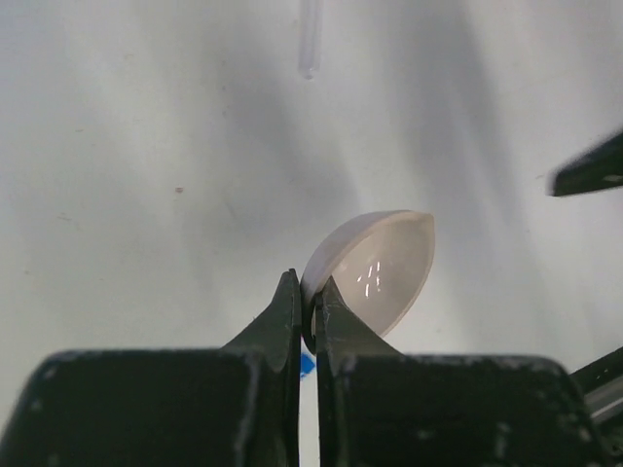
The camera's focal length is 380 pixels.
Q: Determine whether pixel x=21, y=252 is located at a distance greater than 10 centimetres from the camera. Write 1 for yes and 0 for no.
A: 1
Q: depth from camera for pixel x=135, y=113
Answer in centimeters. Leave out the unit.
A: 23.6
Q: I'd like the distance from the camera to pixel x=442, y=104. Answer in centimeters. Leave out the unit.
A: 27.4
